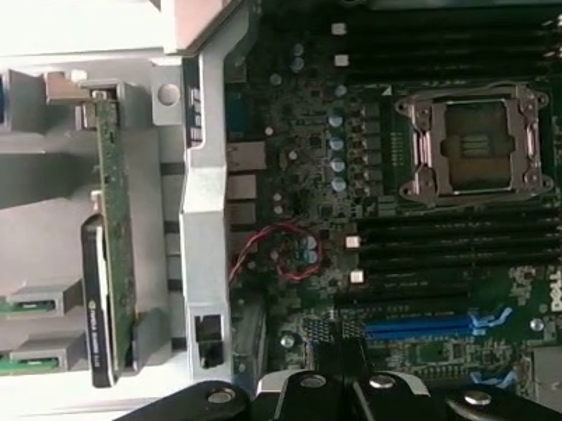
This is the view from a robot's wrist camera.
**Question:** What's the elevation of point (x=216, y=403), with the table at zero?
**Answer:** About 279 mm.

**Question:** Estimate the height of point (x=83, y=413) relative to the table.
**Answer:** About 0 mm.

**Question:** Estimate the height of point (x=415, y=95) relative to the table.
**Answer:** About 20 mm.

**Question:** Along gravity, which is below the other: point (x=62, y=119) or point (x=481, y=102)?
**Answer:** Point (x=62, y=119).

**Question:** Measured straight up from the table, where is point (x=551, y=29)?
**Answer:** About 24 mm.

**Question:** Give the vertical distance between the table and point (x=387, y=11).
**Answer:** About 23 mm.

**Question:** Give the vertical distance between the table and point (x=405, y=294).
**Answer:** About 18 mm.

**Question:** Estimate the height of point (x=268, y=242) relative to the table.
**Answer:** About 19 mm.

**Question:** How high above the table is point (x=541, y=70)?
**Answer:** About 20 mm.

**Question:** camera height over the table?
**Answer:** About 378 mm.

